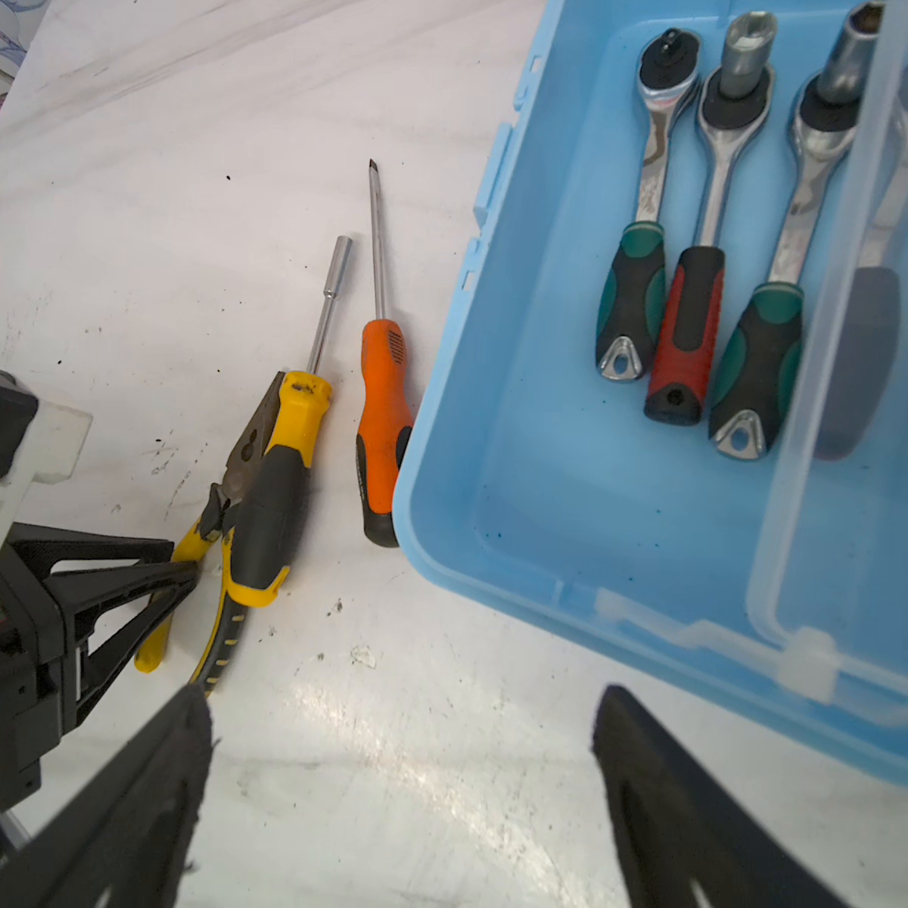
Question: Would cropping away the right half of this picture keep the yellow-and-black screwdriver near column 263, row 534 in view?
Answer: yes

Question: From the camera's point of view, which way should the gripper move to reach the yellow-and-black screwdriver near column 263, row 534, right or left?
Answer: left

